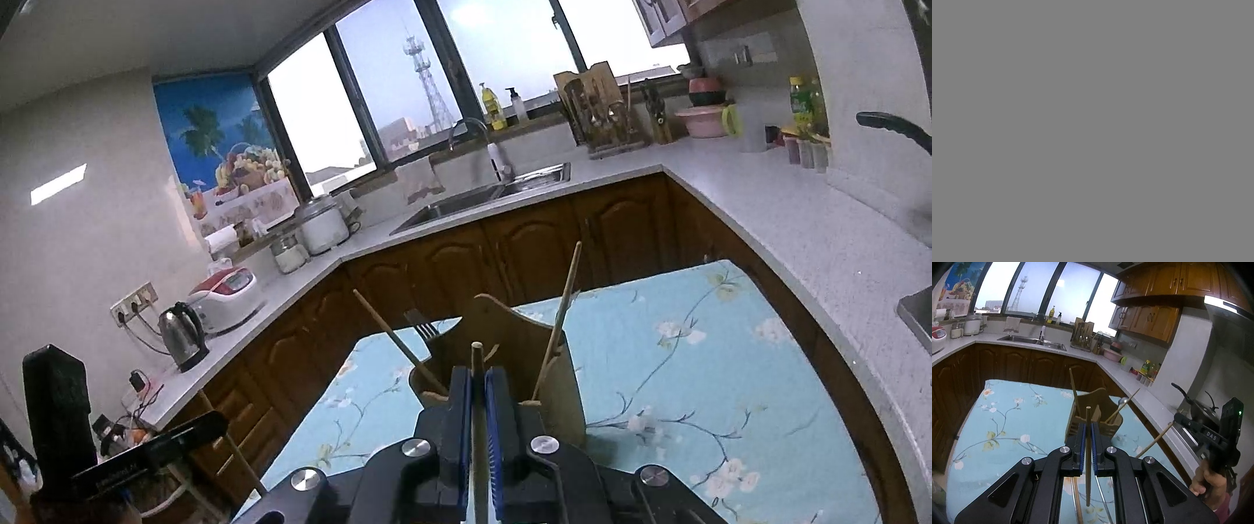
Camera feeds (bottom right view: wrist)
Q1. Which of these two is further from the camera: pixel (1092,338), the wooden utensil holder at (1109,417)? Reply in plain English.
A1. Pixel (1092,338), it's more distant.

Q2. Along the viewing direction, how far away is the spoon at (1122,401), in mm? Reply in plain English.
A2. That's 381 mm.

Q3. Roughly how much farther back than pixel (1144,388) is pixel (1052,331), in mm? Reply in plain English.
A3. Close to 476 mm.

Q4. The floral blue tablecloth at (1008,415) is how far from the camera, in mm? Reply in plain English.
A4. That's 371 mm.

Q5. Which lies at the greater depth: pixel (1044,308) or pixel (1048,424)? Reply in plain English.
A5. Pixel (1044,308) lies farther out.

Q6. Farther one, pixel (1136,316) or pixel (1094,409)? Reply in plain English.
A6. That's pixel (1136,316).

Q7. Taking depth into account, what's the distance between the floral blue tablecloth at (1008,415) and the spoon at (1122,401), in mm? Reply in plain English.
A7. They're about 390 mm apart.

